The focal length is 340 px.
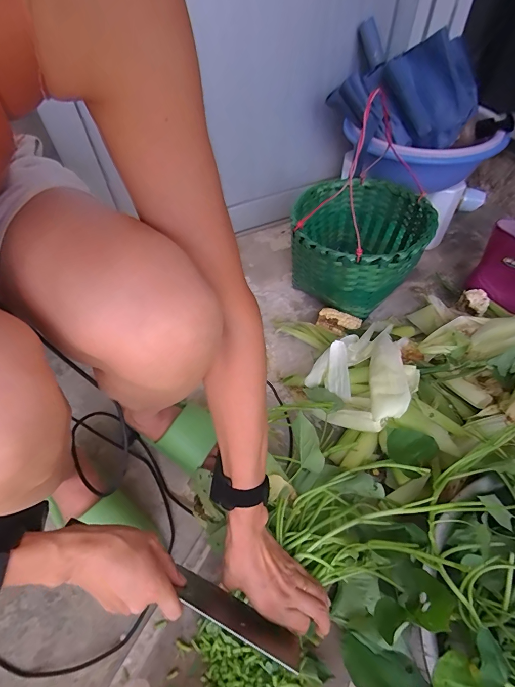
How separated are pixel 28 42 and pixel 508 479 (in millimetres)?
605

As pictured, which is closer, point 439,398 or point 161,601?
point 161,601

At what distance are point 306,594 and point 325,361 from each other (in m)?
0.364

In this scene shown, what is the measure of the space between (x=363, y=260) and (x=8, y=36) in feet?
1.772

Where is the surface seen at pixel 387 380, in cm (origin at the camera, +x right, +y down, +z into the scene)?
(21.5, 6.1, 56.2)

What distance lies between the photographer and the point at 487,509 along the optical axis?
0.417 metres

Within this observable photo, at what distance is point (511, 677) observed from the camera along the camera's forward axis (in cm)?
36.5

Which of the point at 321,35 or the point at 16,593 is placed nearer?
the point at 16,593

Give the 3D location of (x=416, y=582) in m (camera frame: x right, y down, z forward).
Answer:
(0.183, 0.275, 0.390)

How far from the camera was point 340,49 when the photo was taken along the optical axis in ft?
2.307

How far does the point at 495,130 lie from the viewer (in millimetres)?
711

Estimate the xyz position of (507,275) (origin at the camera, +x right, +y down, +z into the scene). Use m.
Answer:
(0.510, -0.139, 0.693)

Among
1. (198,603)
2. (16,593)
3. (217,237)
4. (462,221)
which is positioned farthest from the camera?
(462,221)

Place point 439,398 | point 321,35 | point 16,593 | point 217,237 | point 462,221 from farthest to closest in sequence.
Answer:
point 462,221 → point 321,35 → point 439,398 → point 16,593 → point 217,237

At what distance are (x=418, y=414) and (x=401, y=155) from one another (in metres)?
0.491

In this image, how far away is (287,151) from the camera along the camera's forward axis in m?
0.869

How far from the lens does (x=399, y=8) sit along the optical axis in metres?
0.691

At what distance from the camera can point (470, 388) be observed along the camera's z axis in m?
0.593

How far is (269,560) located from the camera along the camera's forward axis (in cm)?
39.1

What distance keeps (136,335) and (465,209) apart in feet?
3.829

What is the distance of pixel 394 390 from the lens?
1.787ft

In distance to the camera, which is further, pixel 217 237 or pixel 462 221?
pixel 462 221

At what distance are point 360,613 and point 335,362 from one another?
0.366 m
